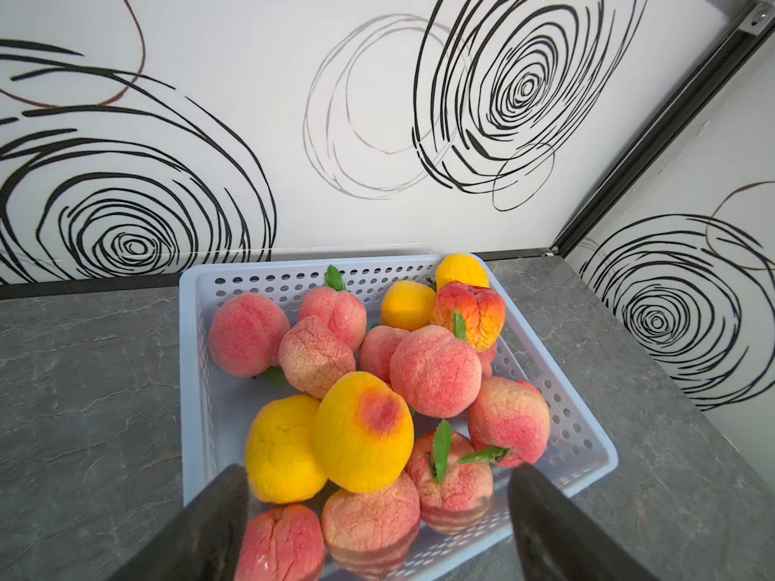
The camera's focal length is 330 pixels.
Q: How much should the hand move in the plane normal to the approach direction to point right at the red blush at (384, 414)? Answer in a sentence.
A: Move the gripper 0.5 centimetres to the right and 7.3 centimetres down.
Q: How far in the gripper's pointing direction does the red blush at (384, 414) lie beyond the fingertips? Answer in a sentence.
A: I'd say 9.3 centimetres.
